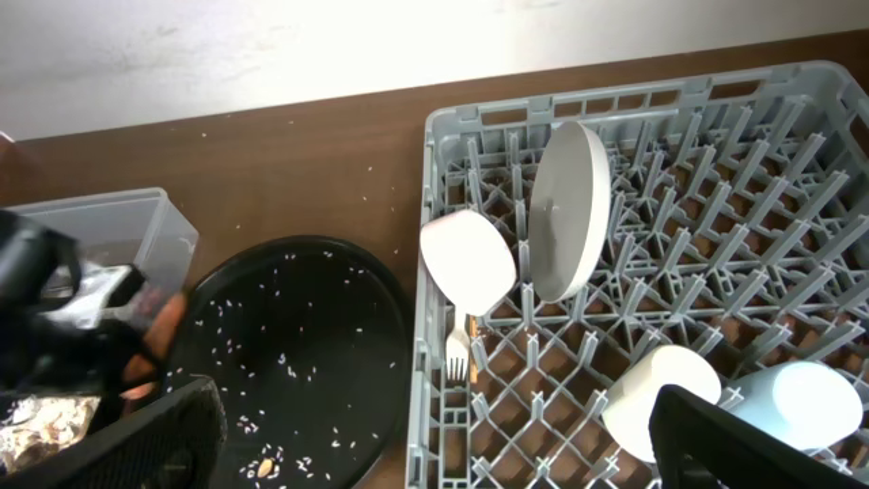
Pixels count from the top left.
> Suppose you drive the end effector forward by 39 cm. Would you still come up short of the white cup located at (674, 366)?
no
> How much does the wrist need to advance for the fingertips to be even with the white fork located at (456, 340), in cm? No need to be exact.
33
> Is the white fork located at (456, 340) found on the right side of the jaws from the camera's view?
yes
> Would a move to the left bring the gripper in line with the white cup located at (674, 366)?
no
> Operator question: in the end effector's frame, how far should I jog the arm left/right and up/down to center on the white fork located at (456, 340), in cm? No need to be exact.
3 right, then 23 down
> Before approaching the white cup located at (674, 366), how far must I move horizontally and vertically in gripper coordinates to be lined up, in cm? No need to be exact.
20 right, then 17 down
